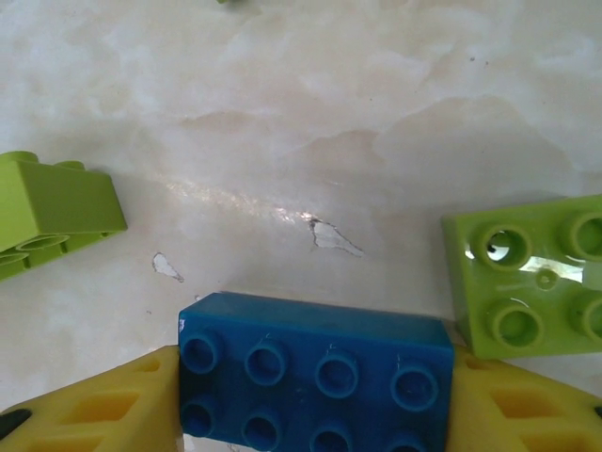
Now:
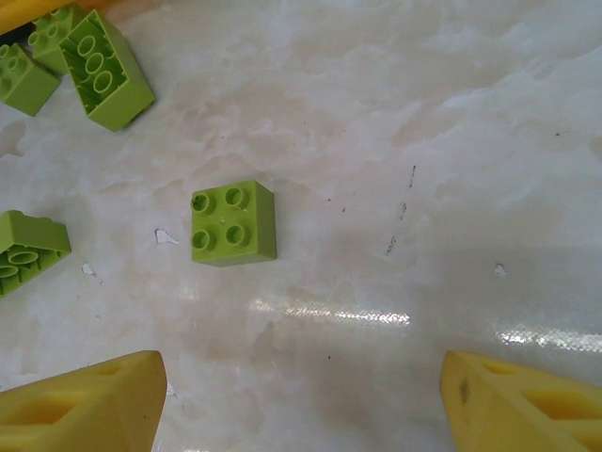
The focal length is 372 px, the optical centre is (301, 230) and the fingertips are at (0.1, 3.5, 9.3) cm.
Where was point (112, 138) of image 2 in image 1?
[206, 11]
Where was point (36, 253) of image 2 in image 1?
[67, 236]
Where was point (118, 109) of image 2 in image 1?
out of view
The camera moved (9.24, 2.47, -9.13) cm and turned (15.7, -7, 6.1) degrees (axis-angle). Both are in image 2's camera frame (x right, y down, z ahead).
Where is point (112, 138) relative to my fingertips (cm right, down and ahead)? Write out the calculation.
Match in image 1: (206, 11)
Lens distortion: small
Corrected for the turn = (206, 11) rotated by (-15.7, 7, -6.1) degrees = (246, 142)
Disparity in x = 246 - 112 = 134 px
Pixels from centre = 246 - 301 = -55 px
Depth = (focal length · move right - pixels from centre · move ahead) / disparity = (372 · 9.24 - (-55) · (-9.13)) / 134 = (3437.28 - 502.15) / 134 = 2935.13 / 134 = 21.9 cm
Right of the camera = (x - centre x) · depth / focal length = (112 - 301) · 21.9 / 372 = -11.1 cm
Down from the camera = (y - centre y) · depth / focal length = (138 - 230) · 21.9 / 372 = -5.4 cm
Offset = (right, down, depth) - fingertips = (-11.1, -5.4, 21.9) - (0.1, 3.5, 9.3) = (-11.2, -8.9, 12.6) cm
Between the fingers? no
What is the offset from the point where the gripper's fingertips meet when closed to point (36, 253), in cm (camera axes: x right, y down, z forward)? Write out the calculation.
Match in image 1: (67, 236)
Lens distortion: small
Corrected for the turn = (67, 236) rotated by (-15.7, 7, -6.1) degrees = (124, 360)
Disparity in y = 360 - 253 = 107 px
Pixels from centre = 360 - 230 = 130 px
Depth = (focal length · move down - pixels from centre · move ahead) / disparity = (372 · 2.47 - 130 · (-9.13)) / 107 = (918.84 - (-1186.9)) / 107 = 2105.74 / 107 = 19.7 cm
Right of the camera ≈ -14.3 cm
Down from the camera ≈ 1.3 cm
Offset = (right, down, depth) - fingertips = (-14.3, 1.3, 19.7) - (0.1, 3.5, 9.3) = (-14.4, -2.2, 10.4) cm
Between the fingers? no
